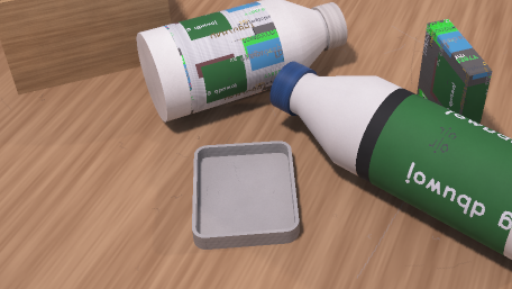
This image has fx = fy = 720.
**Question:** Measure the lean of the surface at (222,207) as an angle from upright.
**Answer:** Roughly 90 deg

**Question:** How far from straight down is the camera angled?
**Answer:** Roughly 45 deg

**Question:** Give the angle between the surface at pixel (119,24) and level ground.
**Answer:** Roughly 90 deg

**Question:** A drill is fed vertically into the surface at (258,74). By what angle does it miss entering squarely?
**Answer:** Roughly 86 deg

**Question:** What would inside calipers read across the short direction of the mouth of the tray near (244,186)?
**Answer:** Roughly 5.2 cm

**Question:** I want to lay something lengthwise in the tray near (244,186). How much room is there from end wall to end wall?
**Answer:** Roughly 6.2 cm

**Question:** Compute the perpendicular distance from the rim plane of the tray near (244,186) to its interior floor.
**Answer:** Roughly 0.8 cm

